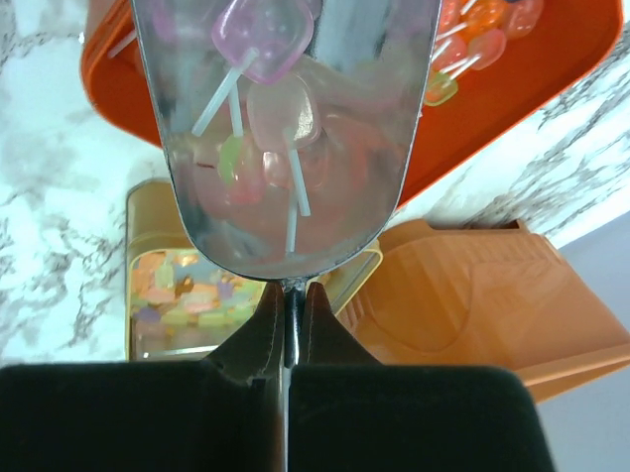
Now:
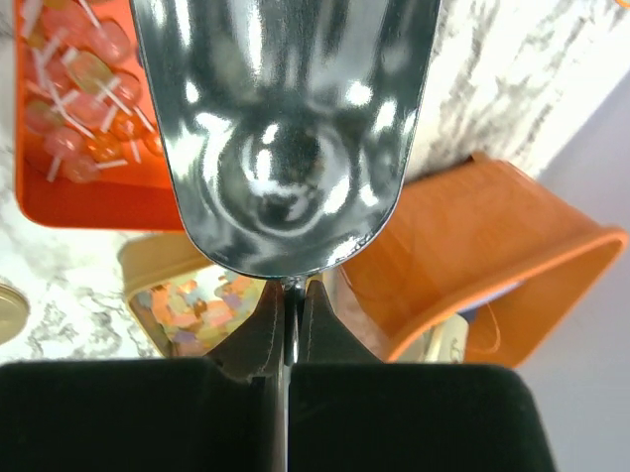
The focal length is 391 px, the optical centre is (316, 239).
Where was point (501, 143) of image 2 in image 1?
[541, 219]
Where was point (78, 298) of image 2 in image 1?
[43, 228]
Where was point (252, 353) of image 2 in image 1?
on the gripper
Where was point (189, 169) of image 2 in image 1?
moved
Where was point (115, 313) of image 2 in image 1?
[79, 262]
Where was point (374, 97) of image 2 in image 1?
moved
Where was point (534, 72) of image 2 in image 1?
[608, 166]
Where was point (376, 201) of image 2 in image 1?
moved
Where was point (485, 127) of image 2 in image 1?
[543, 199]
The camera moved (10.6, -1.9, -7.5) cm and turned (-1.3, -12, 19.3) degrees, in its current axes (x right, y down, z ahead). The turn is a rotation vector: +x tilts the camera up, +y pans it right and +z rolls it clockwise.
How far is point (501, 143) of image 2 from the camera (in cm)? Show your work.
Match in image 1: (541, 219)
Lens distortion: small
Without the rotation = (541, 219) rotated by (1.3, 12, -19.3) degrees = (641, 106)
Shift in x = 641 − 501 = 140 px
Pixels from centre = 641 − 316 = 325 px
Depth = (focal length × move right − pixels from centre × move ahead) / shift = (391 × 10.6 − 325 × (-7.5)) / 140 = (4144.6 − (-2437.5)) / 140 = 6582.1 / 140 = 47.0 cm
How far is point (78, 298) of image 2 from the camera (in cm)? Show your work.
Match in image 1: (43, 228)
Lens distortion: small
Without the rotation = (43, 228) rotated by (1.3, 12, -19.3) degrees = (158, 289)
Shift in x = 158 − 78 = 80 px
Pixels from centre = 158 − 316 = -158 px
Depth = (focal length × move right − pixels from centre × move ahead) / shift = (391 × 10.6 − (-158) × (-7.5)) / 80 = (4144.6 − 1185) / 80 = 2959.6 / 80 = 37.0 cm
